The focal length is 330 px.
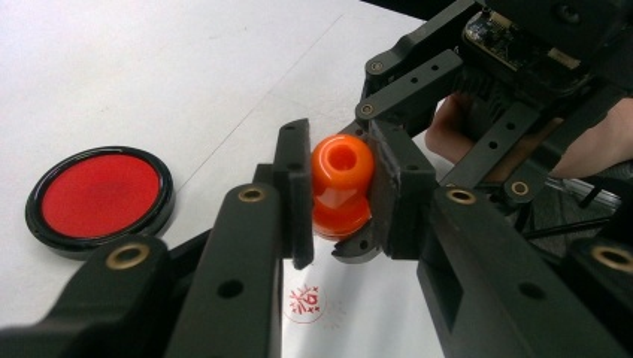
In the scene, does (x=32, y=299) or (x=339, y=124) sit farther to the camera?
(x=339, y=124)

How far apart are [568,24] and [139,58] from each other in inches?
11.34

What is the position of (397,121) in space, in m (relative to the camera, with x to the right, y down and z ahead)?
(0.036, -0.026, 0.143)

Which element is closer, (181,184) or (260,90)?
(181,184)

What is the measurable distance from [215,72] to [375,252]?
22.5 centimetres

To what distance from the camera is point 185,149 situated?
8.52 inches

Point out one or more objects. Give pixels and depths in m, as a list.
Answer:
- stamp [342, 179]: 0.095 m

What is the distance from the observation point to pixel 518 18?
113 millimetres

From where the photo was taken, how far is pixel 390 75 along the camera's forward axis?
0.462 ft

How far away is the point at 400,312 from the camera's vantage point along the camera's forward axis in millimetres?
170

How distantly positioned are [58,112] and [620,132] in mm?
334

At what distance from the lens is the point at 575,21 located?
97 millimetres

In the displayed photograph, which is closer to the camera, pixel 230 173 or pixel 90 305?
pixel 90 305

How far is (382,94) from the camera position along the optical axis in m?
0.14

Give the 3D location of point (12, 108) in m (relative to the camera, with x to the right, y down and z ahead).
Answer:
(-0.203, -0.047, 0.214)

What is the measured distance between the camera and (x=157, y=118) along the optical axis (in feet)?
0.76

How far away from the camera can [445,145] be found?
0.18 meters

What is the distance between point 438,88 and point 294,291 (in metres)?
0.12
